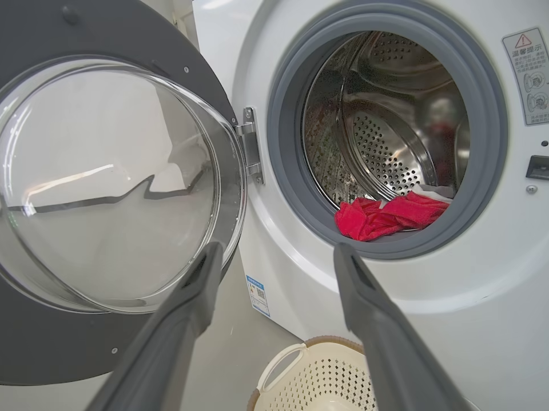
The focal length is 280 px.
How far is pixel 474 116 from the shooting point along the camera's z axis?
29.3cm

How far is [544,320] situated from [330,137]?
60.7 cm

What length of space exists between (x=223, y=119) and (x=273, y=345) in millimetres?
545

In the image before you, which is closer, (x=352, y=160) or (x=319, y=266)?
(x=319, y=266)

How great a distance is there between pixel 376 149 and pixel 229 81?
0.46 meters

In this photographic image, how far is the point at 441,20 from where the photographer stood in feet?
0.94

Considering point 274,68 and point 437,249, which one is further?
point 274,68

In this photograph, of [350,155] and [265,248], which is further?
[350,155]

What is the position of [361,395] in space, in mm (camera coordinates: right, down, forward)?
(164, 357, 497)

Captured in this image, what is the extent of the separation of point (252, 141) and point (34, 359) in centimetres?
44.4

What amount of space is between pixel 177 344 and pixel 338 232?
453 mm

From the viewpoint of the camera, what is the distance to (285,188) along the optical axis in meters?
0.53

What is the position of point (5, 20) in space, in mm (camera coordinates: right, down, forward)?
(-248, -172, 252)

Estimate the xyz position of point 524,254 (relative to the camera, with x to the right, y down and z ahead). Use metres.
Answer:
(0.270, 0.053, 0.297)

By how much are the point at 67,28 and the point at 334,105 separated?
24.54 inches

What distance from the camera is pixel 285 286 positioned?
611 millimetres

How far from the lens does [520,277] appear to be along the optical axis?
29.5 cm

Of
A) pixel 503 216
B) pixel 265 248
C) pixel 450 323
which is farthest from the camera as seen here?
pixel 265 248

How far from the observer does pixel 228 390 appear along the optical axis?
0.58 m

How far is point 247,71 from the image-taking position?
0.50m

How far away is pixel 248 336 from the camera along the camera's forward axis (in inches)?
28.27

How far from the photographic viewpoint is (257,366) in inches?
24.83

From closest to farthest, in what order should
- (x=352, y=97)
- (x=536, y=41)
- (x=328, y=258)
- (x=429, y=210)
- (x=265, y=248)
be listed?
(x=536, y=41) → (x=429, y=210) → (x=328, y=258) → (x=265, y=248) → (x=352, y=97)
